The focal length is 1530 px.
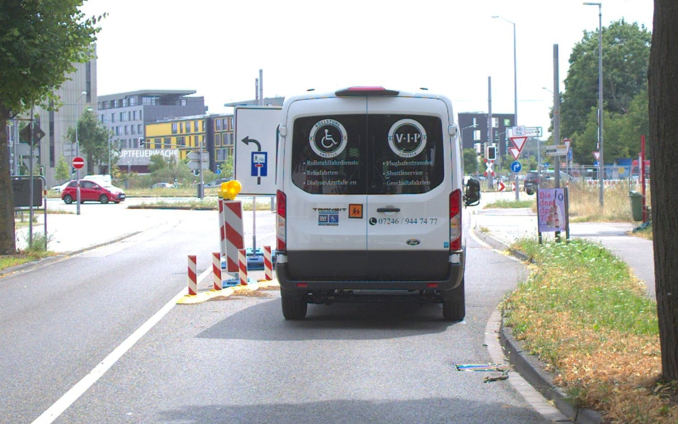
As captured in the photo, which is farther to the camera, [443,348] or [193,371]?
[443,348]

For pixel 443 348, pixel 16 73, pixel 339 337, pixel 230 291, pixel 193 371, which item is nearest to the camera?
pixel 193 371

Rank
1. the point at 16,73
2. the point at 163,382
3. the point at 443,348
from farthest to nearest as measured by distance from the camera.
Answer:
the point at 16,73, the point at 443,348, the point at 163,382

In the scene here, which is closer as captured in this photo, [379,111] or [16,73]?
[379,111]

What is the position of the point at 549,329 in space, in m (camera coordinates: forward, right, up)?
(14.01, 1.93, -1.07)

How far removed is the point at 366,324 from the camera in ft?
53.7

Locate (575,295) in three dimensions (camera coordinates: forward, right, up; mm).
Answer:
(18178, 2814, -986)

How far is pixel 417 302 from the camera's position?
53.6ft

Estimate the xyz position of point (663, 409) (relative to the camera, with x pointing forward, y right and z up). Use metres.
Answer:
(9.00, 1.92, -1.16)

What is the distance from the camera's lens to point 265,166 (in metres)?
27.4

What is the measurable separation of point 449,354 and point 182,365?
2572 millimetres

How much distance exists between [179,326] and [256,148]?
37.6 ft

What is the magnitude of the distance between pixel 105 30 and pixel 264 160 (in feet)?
18.2

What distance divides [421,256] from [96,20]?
1947cm

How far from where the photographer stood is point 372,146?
15.3 m

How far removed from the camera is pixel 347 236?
1531 cm

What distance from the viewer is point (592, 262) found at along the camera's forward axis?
24.6m

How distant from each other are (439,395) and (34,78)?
20.6 m

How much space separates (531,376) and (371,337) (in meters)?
3.00

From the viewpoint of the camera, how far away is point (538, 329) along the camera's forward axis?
45.7 ft

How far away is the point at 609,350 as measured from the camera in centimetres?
1228

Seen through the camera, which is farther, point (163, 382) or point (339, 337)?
point (339, 337)

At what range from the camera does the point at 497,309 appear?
1807 centimetres
